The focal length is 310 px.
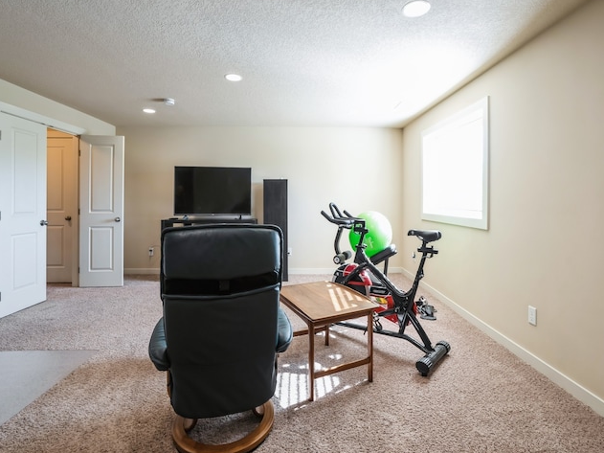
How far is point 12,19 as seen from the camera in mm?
2076

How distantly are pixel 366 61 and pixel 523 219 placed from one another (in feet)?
5.94

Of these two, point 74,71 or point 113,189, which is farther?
point 113,189

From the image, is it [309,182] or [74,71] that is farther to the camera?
[309,182]

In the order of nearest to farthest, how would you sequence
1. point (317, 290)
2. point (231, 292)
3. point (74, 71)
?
point (231, 292) → point (317, 290) → point (74, 71)

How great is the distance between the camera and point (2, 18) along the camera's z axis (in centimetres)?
206

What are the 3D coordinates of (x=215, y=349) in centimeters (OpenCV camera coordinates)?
(-36, 52, 128)

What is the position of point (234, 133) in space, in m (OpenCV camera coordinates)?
(-1.09, -1.51, 4.95)

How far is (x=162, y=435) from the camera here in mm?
1494

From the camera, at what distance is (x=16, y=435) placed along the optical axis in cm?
149

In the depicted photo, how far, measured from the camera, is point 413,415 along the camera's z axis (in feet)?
5.43

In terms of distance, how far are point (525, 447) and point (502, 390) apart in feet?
1.62

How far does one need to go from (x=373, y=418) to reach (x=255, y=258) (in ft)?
3.65

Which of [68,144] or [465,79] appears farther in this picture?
[68,144]

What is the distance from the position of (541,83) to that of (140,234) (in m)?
5.27

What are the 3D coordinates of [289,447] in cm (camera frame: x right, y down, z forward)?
(-6, 103, 142)

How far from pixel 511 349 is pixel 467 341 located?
31 centimetres

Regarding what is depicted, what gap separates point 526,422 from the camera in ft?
5.28

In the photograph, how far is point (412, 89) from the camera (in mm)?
3311

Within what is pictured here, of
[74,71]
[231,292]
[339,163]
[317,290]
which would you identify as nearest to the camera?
[231,292]

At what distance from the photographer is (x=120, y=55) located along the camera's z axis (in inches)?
101

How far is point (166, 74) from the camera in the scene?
295cm

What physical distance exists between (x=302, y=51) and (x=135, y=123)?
3.38 metres
